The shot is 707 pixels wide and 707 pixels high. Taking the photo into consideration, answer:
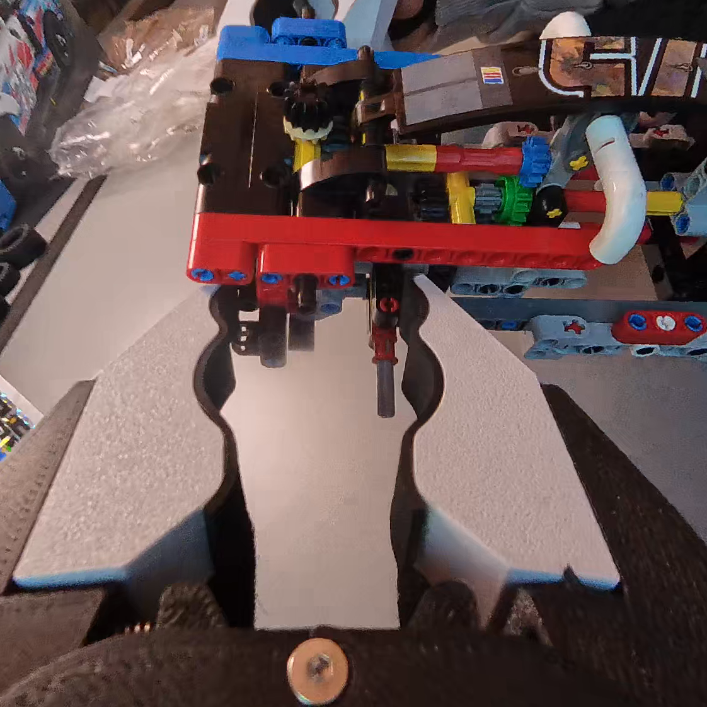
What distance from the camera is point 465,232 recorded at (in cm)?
12.5

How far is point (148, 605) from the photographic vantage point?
0.07 metres

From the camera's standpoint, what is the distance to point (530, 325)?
0.16 meters

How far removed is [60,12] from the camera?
0.52 metres

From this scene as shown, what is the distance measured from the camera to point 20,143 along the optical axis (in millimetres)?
490

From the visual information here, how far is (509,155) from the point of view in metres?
0.14

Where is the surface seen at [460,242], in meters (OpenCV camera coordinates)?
(0.025, -0.028, 0.124)

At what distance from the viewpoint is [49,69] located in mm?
513

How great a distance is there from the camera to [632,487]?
7.8cm

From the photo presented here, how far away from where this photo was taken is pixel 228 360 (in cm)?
10.4

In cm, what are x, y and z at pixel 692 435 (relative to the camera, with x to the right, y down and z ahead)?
(11.5, 2.7, 18.3)
